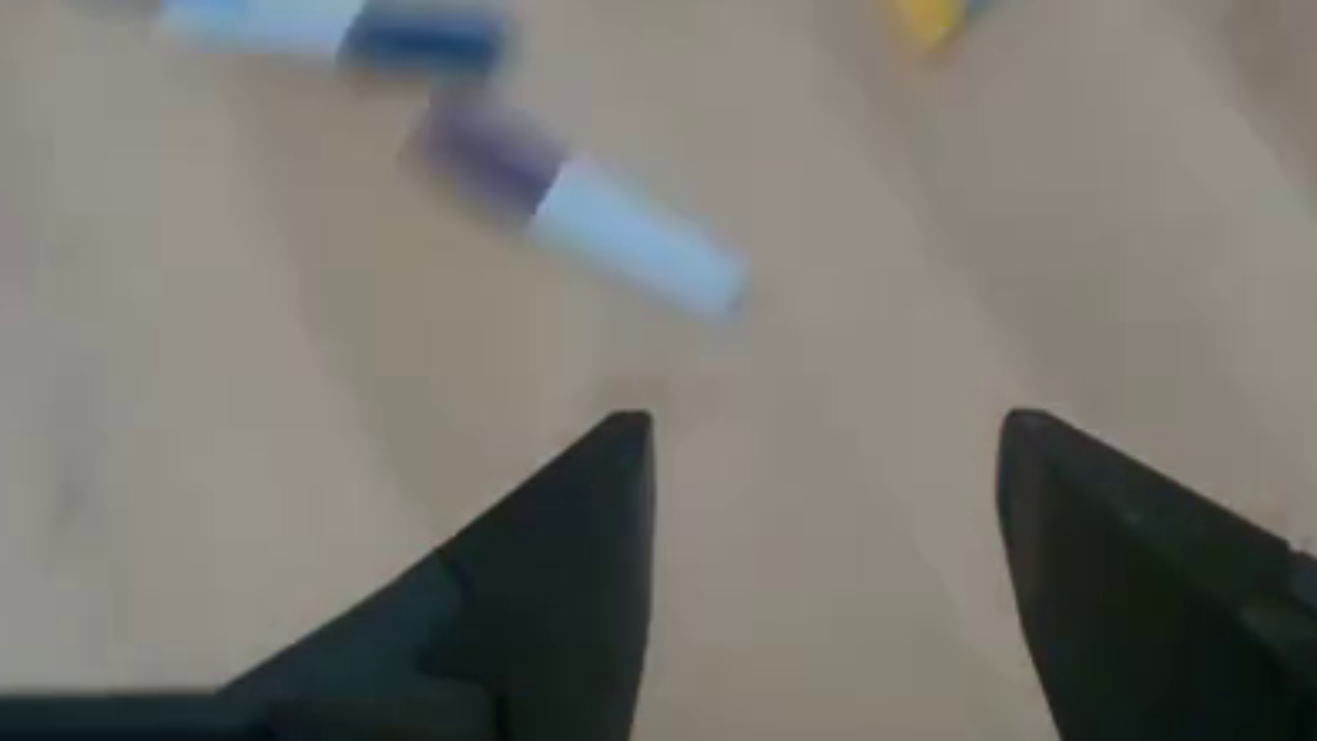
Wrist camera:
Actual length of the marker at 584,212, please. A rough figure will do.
Approximately 9 cm.
